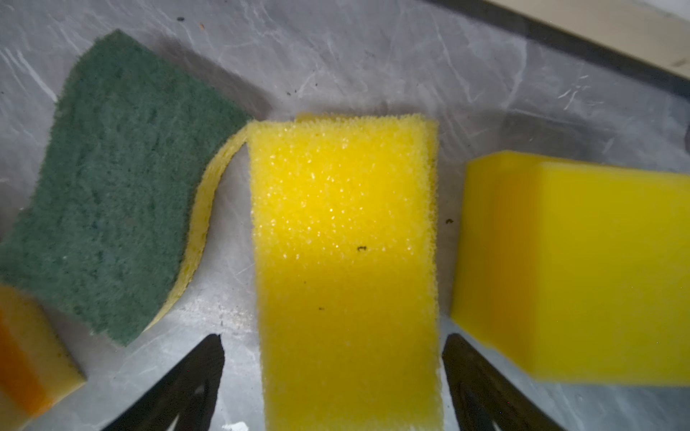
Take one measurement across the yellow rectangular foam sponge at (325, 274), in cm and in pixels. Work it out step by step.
Real size ≈ 6.7 cm
Edges: (256, 276), (435, 272)
Size in pixels = √((435 - 256)² + (276 - 272)²) = 179 px
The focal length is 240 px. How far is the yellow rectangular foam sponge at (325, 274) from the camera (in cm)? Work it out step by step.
Depth = focal length · real size / size in pixels = 240 · 6.7 / 179 = 9.0 cm
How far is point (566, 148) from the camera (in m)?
0.143
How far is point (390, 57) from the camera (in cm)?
13.6
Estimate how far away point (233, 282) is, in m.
0.130
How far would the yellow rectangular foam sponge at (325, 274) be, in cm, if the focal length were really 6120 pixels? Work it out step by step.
Depth = focal length · real size / size in pixels = 6120 · 6.7 / 179 = 229.1 cm
